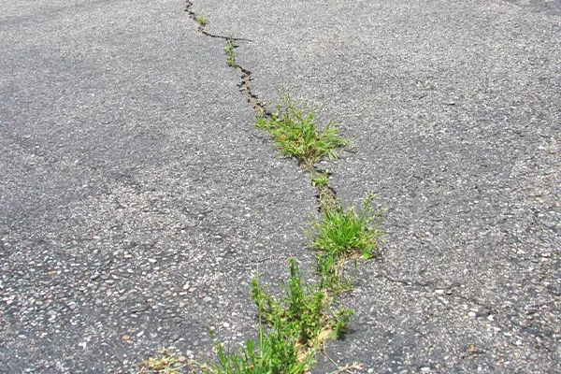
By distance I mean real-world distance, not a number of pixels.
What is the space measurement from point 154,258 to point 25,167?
1.18 metres

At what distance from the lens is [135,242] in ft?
8.13

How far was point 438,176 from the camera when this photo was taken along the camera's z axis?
2.77 m

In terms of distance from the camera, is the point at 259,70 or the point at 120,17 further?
the point at 120,17

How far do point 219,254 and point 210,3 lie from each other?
4.09 m

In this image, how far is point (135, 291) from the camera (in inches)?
86.2

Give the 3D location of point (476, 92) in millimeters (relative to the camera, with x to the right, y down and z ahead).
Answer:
(1135, -550, 3584)

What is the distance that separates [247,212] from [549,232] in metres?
1.19

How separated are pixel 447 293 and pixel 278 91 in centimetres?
204

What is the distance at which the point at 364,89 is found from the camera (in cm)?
375

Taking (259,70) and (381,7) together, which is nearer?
(259,70)

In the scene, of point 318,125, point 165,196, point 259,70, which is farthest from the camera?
point 259,70

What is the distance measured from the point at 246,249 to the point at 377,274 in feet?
1.70

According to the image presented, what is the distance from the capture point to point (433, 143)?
306cm

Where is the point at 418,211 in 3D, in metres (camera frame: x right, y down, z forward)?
(0.56, 0.10, 2.52)

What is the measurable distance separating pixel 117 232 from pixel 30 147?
1121 millimetres

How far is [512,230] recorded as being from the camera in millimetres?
2371

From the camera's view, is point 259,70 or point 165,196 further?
point 259,70

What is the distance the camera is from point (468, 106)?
3.42m

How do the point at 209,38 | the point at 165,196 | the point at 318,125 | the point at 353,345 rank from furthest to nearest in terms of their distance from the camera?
the point at 209,38
the point at 318,125
the point at 165,196
the point at 353,345

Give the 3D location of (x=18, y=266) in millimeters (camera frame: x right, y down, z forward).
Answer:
(-1012, 308, 2385)

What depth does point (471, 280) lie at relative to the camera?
6.97 feet

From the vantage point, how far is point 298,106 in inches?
140
